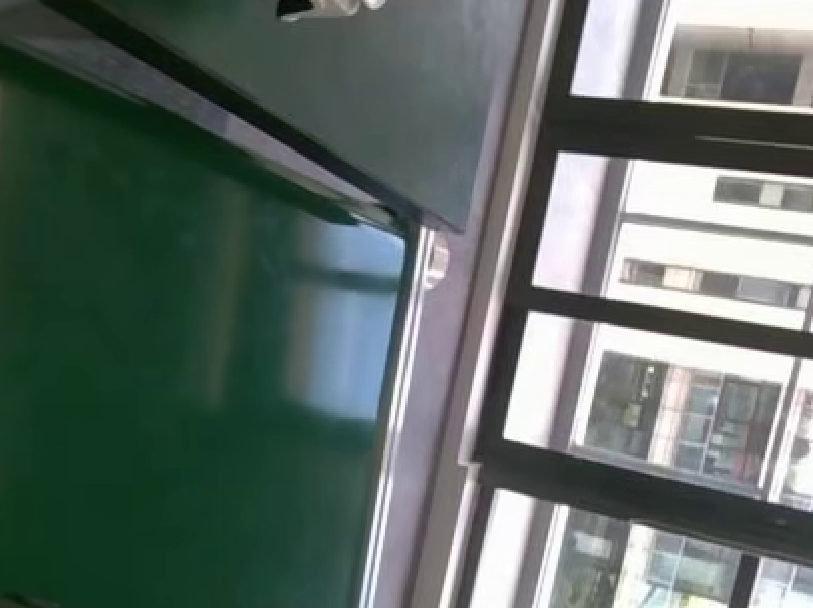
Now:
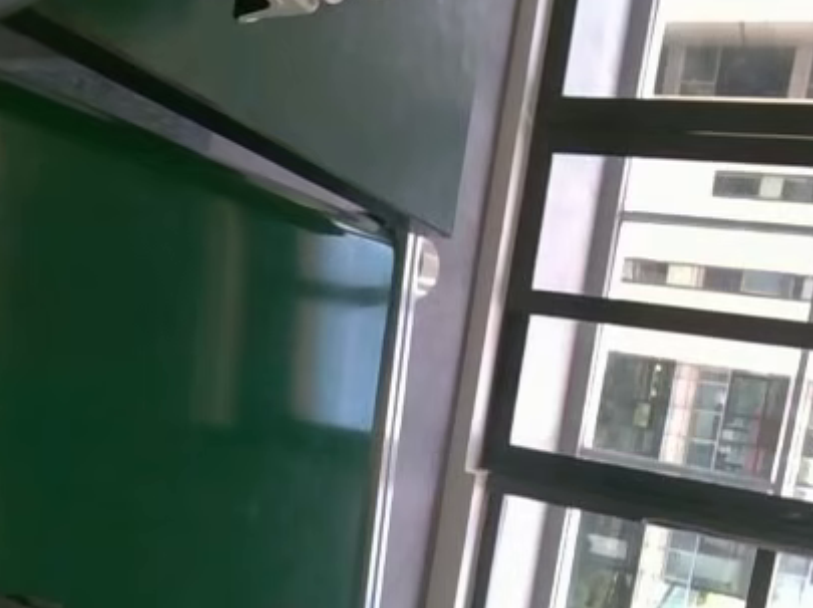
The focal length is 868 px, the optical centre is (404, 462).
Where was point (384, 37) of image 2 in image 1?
[411, 38]
